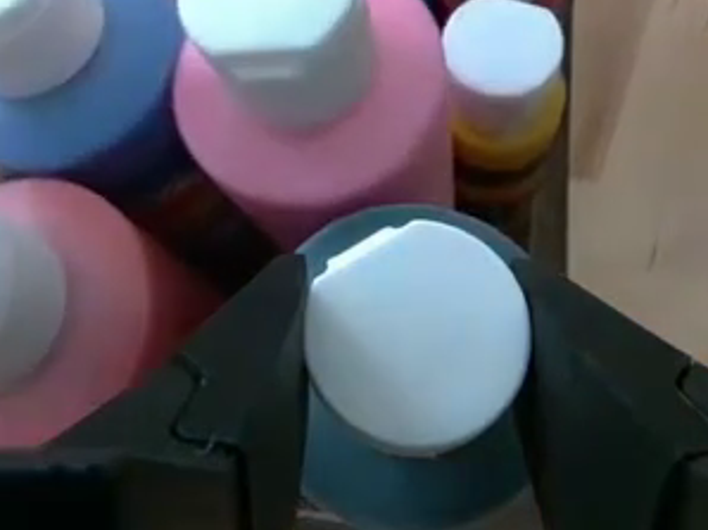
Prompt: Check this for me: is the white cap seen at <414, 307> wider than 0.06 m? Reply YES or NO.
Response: NO.

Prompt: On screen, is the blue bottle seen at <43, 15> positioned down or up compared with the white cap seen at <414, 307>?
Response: Up.

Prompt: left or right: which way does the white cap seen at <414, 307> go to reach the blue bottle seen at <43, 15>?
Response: Left.

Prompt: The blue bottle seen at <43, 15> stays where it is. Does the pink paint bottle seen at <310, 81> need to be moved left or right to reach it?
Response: Left.

